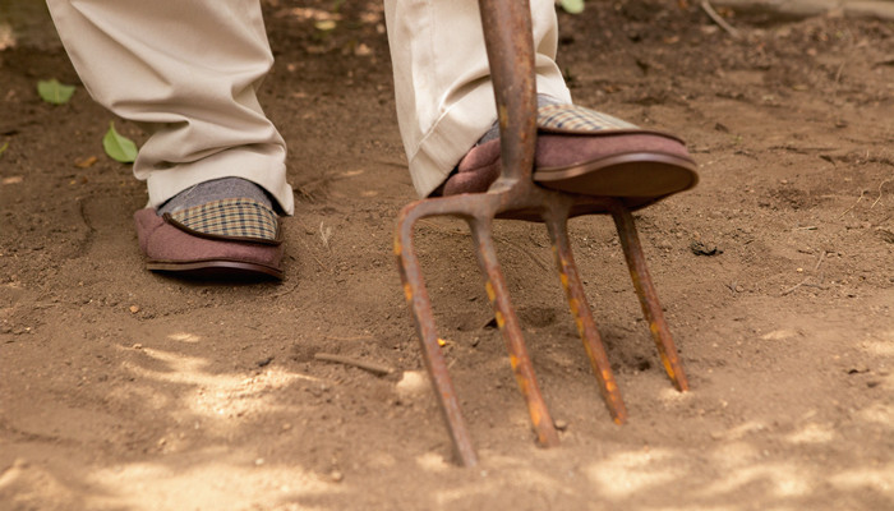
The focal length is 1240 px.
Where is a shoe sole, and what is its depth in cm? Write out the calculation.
Pixel: (623, 176)
Opposite edges: (534, 179), (696, 174)
Apparent size = sqrt((696 - 534)^2 + (179 - 174)^2) = 162 px
Physical size ≈ 16.1 cm
Depth = focal length * physical size / apparent size = 1240 * 16.1 / 162 = 123.2 cm
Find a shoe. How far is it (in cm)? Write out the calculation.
Pixel: (589, 159)
Opposite edges: (464, 159), (694, 161)
Apparent size = sqrt((694 - 464)^2 + (161 - 159)^2) = 230 px
Physical size ≈ 22.9 cm
Depth = focal length * physical size / apparent size = 1240 * 22.9 / 230 = 123.5 cm
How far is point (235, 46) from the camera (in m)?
1.65
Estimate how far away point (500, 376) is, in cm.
132.6
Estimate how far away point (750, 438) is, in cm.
122.5
